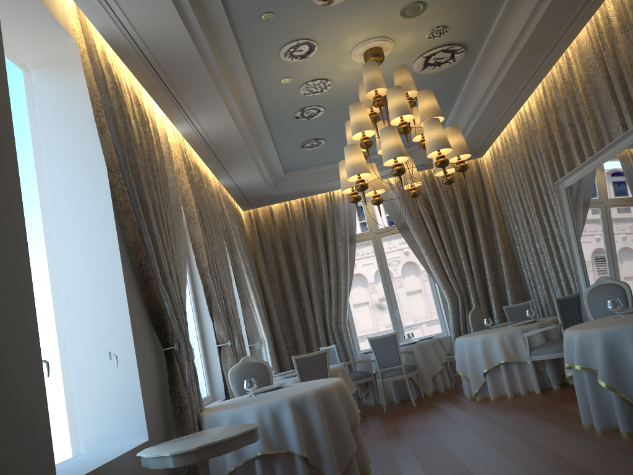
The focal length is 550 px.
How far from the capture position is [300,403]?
15.1 feet

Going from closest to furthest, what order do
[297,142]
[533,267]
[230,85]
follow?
[230,85] < [297,142] < [533,267]

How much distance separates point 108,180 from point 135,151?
45 cm

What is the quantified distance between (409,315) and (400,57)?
1179 centimetres

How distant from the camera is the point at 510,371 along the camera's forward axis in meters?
7.10

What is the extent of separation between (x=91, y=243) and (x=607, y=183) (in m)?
5.61

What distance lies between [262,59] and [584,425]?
480 cm

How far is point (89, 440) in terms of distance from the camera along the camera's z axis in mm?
4244

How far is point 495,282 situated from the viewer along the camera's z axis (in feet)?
34.5

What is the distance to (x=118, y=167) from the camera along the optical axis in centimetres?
456

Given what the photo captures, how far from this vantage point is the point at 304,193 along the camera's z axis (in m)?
10.8

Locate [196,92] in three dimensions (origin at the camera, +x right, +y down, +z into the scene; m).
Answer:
(-1.29, -1.56, 5.89)

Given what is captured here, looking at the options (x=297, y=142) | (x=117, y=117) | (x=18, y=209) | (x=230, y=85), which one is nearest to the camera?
(x=18, y=209)

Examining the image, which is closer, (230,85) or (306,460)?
(306,460)

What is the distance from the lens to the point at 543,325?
23.4ft

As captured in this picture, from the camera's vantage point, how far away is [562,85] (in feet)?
24.6

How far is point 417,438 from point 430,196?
6056 mm

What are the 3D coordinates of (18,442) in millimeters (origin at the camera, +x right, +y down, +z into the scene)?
(-1434, 987, 2642)

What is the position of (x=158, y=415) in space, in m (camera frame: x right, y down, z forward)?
(-1.31, 1.48, 4.54)

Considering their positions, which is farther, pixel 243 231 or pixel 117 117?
pixel 243 231

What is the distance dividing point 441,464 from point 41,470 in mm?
3147

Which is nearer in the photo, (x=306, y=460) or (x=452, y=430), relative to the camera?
(x=306, y=460)

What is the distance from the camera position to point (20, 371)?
278cm
